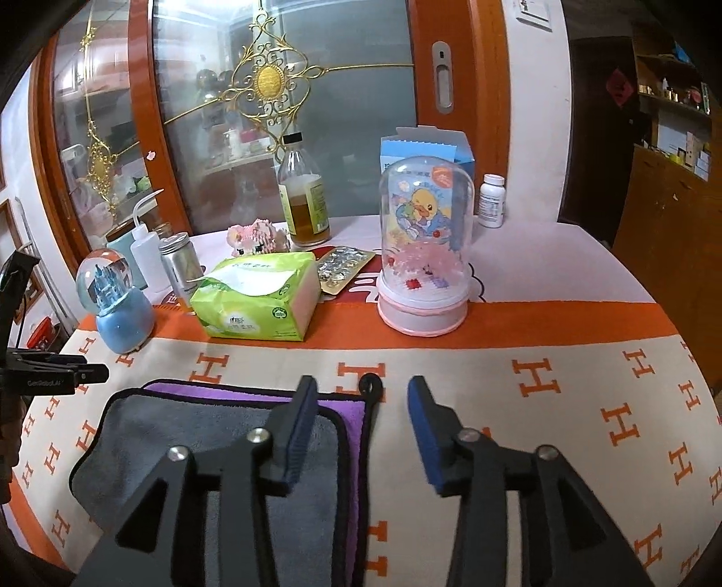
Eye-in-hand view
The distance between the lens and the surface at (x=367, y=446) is 20.2 cm.
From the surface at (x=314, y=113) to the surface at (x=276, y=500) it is 63.4 cm.
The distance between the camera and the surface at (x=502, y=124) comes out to 41.3 cm.
